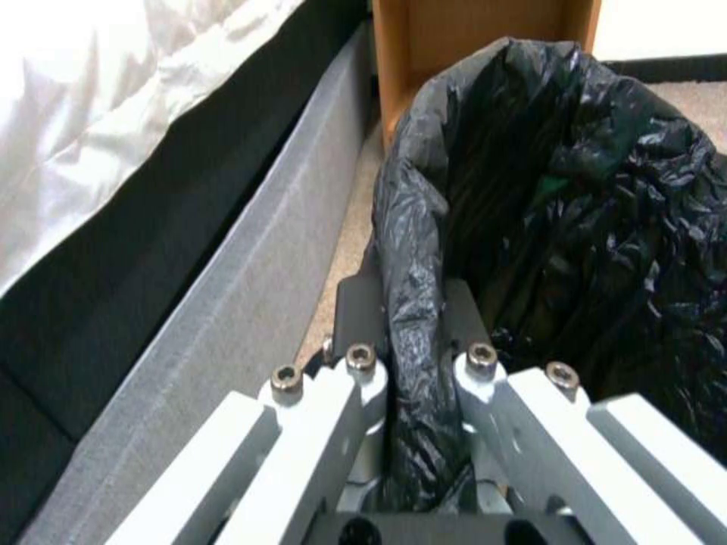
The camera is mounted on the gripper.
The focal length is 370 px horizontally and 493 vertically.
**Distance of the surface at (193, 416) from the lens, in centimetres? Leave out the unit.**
37.1

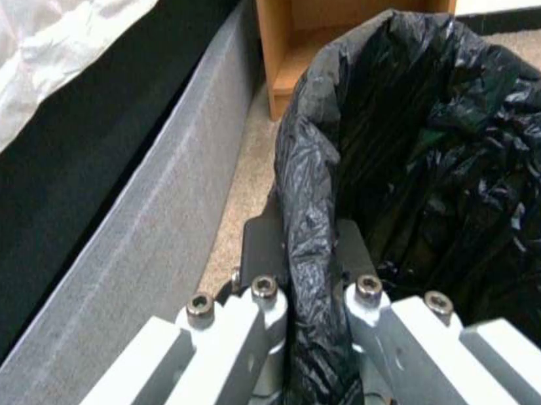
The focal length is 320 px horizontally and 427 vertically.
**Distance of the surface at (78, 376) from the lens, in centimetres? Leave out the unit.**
32.3

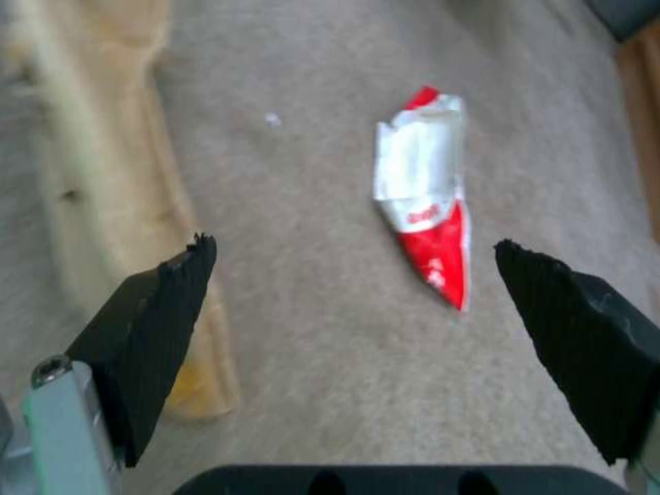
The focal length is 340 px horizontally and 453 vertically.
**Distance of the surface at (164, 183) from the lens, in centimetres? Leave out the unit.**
16.2

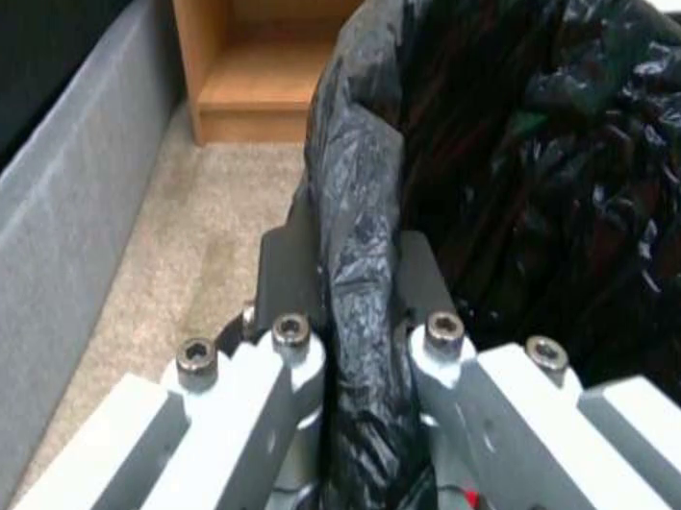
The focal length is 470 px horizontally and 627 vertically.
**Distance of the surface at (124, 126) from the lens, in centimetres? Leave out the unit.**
66.8

